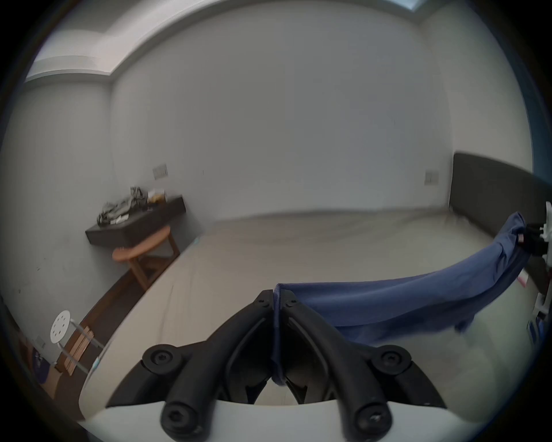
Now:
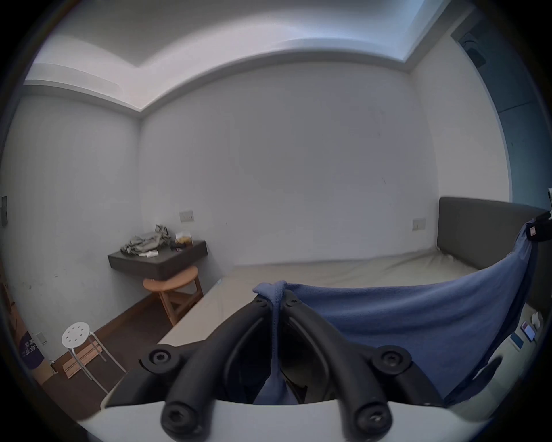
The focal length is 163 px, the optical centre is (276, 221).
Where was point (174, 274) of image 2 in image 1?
[144, 238]
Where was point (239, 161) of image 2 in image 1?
[215, 96]
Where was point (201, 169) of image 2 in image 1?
[172, 114]
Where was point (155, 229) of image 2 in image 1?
[130, 193]
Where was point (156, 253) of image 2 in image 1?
[126, 217]
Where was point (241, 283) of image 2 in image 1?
[221, 241]
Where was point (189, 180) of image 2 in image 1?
[160, 129]
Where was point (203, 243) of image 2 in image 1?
[180, 198]
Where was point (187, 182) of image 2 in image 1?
[158, 132]
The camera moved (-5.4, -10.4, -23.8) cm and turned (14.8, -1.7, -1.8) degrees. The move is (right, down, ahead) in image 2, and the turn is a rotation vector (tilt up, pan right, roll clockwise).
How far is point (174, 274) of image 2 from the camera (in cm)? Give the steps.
Same point in image 1: (144, 238)
Lens distortion: too large to triangulate
Depth ~ 100.7 cm
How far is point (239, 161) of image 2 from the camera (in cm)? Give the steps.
Same point in image 1: (215, 96)
Lens distortion: too large to triangulate
Depth ~ 129.2 cm
